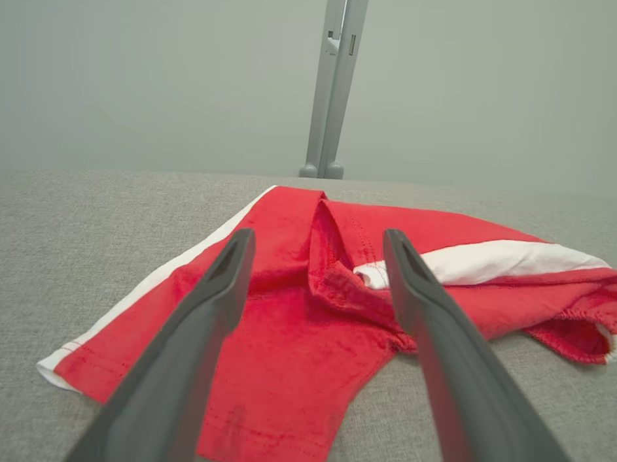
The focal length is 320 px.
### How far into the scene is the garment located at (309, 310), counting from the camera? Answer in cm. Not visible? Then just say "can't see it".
20.1 cm

